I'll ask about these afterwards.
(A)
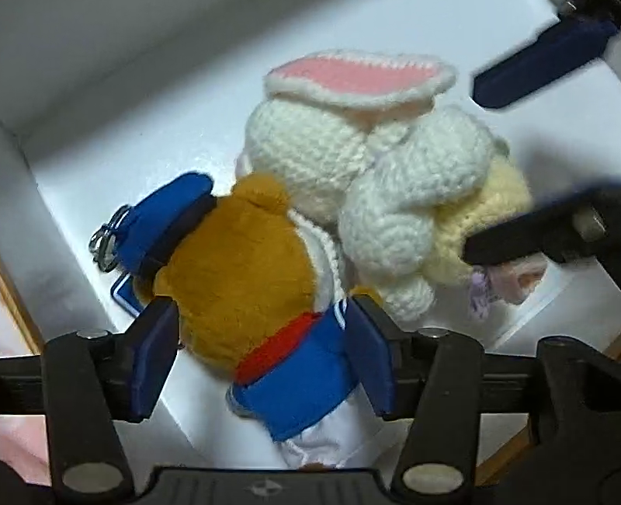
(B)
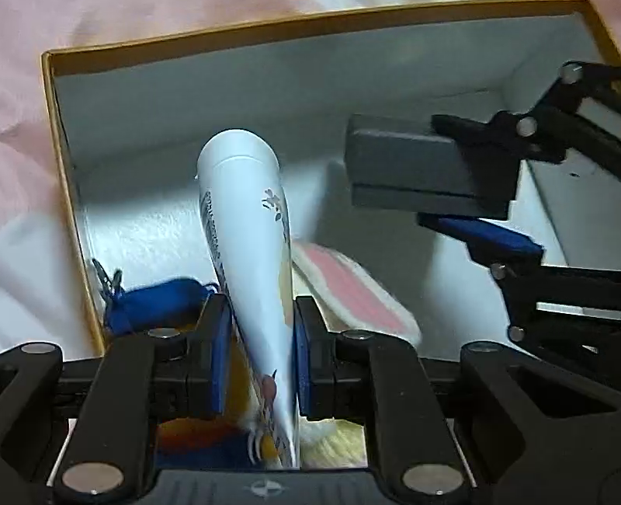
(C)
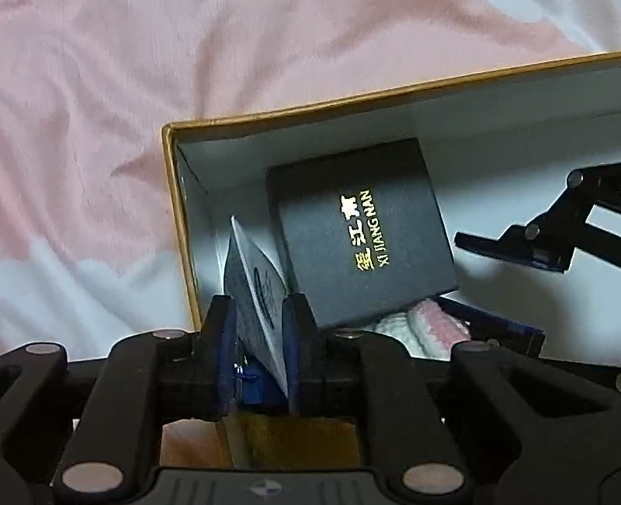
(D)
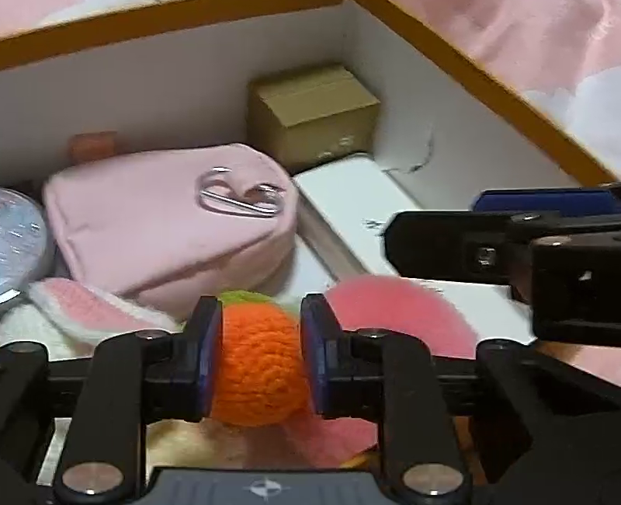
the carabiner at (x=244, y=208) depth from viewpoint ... 27 cm
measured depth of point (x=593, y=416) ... 7 cm
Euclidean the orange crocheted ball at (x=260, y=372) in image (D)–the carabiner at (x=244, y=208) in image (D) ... 14 cm
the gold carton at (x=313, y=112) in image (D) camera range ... 30 cm
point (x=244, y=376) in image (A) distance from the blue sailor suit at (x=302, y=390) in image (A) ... 2 cm
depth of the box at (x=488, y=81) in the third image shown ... 19 cm
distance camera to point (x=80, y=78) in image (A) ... 24 cm
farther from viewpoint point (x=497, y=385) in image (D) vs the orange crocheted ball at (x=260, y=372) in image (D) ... the orange crocheted ball at (x=260, y=372) in image (D)
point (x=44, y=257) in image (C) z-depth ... 24 cm
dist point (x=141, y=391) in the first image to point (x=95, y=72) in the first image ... 19 cm
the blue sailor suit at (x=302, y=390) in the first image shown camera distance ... 18 cm
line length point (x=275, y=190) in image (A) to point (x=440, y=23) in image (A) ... 15 cm
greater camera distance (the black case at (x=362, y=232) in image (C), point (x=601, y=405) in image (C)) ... the black case at (x=362, y=232) in image (C)
